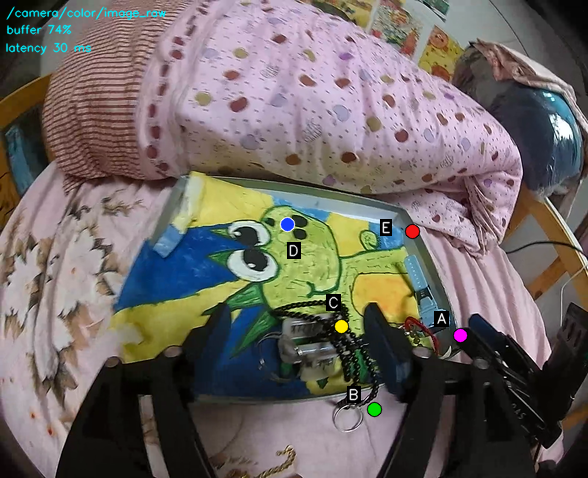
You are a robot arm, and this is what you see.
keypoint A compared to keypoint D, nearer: Keypoint A.
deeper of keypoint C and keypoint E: Keypoint E.
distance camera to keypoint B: 17.0 cm.
